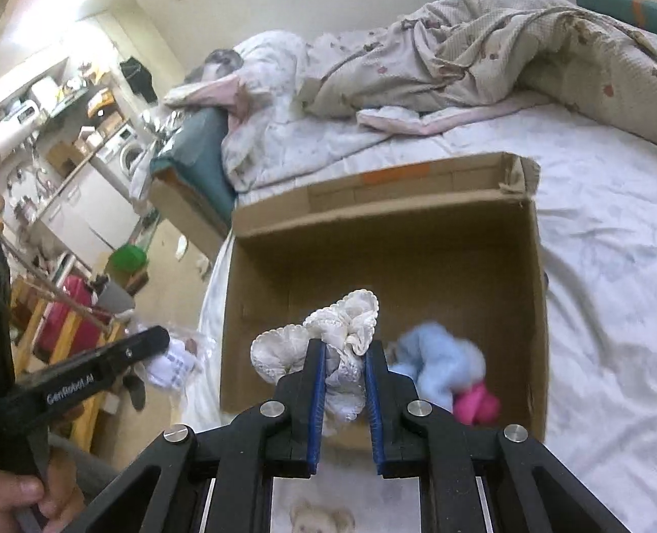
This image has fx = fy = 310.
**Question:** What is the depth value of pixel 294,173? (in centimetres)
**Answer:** About 67.1 cm.

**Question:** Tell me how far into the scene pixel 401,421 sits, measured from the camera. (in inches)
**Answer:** Roughly 3.0 in.

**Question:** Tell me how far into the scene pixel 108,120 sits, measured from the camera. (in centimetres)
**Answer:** Its depth is about 221.0 cm.

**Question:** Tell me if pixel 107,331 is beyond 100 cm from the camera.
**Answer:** yes

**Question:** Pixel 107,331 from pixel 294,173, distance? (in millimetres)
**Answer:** roughly 1339 mm

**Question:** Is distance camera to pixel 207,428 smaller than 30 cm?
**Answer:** no

